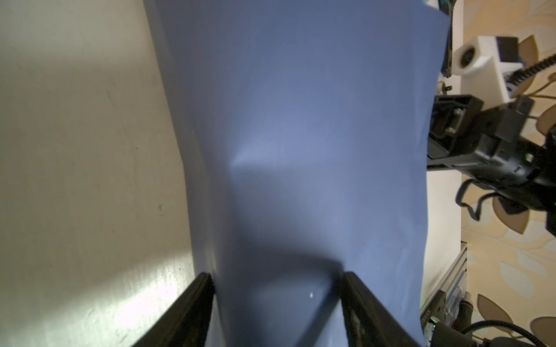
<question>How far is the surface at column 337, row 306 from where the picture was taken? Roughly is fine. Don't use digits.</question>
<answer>ninety-one millimetres</answer>
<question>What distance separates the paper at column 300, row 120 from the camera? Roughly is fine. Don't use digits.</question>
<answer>sixty-nine millimetres</answer>
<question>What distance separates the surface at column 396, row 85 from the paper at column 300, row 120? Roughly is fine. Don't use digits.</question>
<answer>fifty-eight millimetres</answer>
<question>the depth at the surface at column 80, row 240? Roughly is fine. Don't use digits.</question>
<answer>ninety-five millimetres</answer>
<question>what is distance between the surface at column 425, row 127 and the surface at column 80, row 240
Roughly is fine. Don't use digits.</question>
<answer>one hundred ninety-two millimetres</answer>
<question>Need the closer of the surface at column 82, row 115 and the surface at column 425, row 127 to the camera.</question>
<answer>the surface at column 82, row 115</answer>
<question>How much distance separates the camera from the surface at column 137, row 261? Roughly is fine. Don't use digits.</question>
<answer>one hundred eight millimetres</answer>
